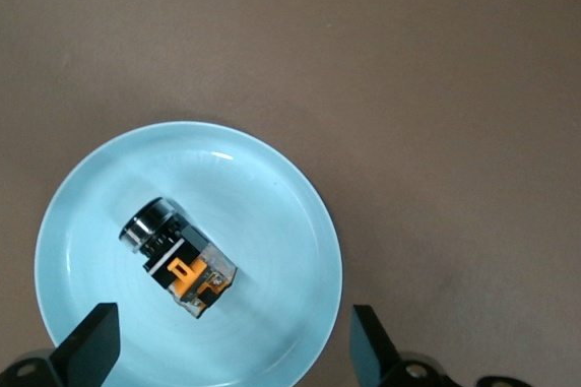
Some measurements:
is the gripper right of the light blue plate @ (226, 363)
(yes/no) Yes
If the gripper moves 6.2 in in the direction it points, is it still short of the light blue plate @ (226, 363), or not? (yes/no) No
